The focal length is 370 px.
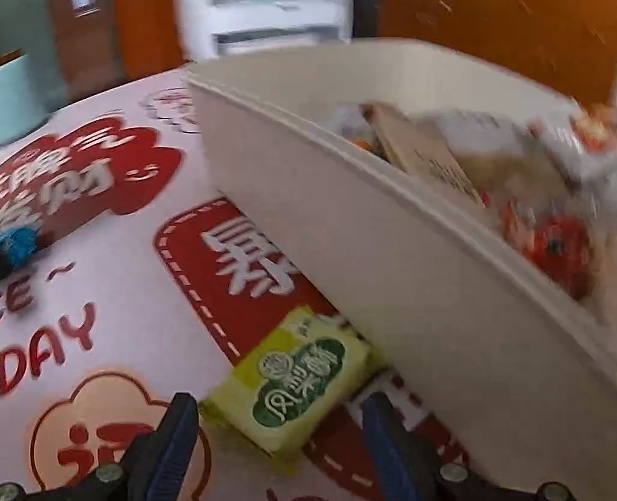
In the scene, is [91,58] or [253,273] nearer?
[253,273]

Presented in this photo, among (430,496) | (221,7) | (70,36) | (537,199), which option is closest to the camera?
(430,496)

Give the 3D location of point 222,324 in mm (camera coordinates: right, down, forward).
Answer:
(-40, 34, 167)

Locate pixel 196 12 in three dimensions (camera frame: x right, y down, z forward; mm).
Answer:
(-152, -356, 441)

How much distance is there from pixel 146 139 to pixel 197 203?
151mm

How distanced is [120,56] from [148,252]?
55.1cm

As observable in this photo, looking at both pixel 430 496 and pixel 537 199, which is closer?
pixel 430 496

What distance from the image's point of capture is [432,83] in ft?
1.067

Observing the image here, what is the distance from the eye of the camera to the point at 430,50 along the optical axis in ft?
1.015

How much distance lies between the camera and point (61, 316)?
0.167 meters

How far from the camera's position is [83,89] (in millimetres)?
545

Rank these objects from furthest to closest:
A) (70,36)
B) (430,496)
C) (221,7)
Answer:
1. (70,36)
2. (221,7)
3. (430,496)

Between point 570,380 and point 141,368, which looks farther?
point 141,368

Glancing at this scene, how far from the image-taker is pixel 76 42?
1.592 feet

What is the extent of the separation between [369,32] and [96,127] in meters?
2.775

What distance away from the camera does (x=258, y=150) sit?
16.4 cm

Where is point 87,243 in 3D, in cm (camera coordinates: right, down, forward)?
(-14.5, -0.9, 21.3)

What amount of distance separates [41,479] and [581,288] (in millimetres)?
248

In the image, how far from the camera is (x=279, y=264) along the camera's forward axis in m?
0.200

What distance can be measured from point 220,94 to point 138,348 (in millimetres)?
129

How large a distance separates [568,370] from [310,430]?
8.5 centimetres

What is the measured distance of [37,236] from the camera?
8.72 inches

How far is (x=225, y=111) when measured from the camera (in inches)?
6.77
